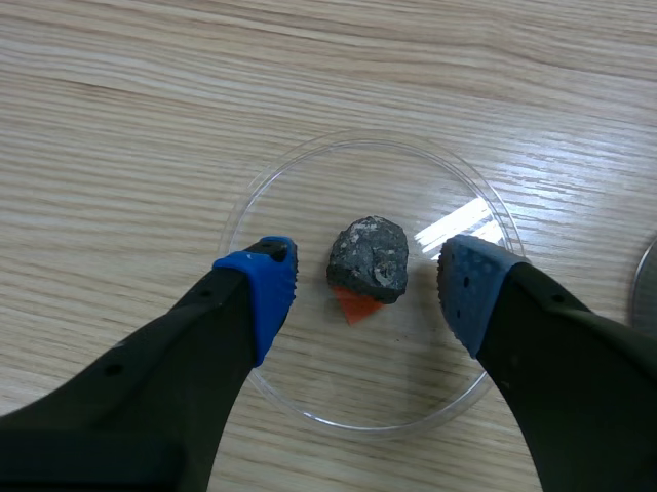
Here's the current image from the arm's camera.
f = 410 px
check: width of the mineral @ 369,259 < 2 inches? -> yes
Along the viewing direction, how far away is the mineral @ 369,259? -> I'd estimate 0.112 metres.
